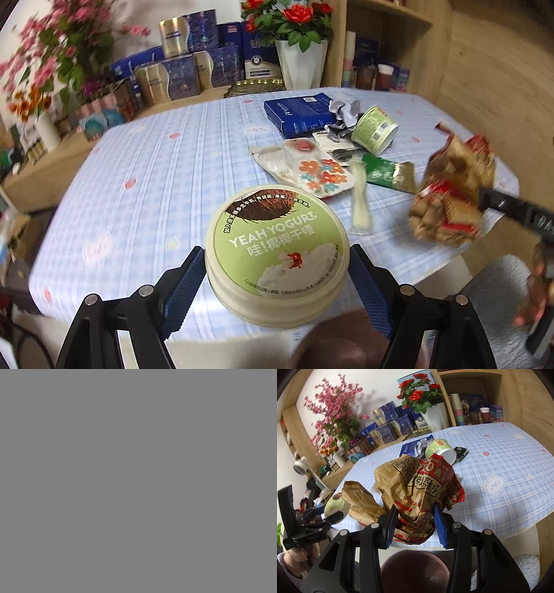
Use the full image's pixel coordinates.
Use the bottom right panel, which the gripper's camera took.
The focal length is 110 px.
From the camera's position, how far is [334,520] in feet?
0.488

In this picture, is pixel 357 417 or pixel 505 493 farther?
pixel 357 417

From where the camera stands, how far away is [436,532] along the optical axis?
19.4 cm

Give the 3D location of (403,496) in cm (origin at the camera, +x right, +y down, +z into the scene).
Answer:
(-1.2, 1.8, 10.9)

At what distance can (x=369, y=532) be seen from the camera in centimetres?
6.5

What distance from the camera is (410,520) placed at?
0.106 m

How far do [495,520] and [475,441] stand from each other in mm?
337

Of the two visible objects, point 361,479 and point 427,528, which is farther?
point 361,479

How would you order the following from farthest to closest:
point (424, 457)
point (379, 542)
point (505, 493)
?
point (424, 457) → point (505, 493) → point (379, 542)

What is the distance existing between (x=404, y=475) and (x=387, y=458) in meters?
0.473

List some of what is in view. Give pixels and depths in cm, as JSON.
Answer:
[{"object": "crumpled paper bag", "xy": [415, 488], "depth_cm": 10.8}]

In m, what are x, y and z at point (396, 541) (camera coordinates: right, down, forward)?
(-0.045, 0.146, 0.215)

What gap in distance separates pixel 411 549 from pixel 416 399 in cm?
60.5

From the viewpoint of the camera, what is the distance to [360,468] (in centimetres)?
62.4

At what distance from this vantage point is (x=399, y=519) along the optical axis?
0.108m

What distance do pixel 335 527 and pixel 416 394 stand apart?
74.7cm

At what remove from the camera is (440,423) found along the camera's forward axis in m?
0.577

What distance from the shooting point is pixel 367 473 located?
1.722ft
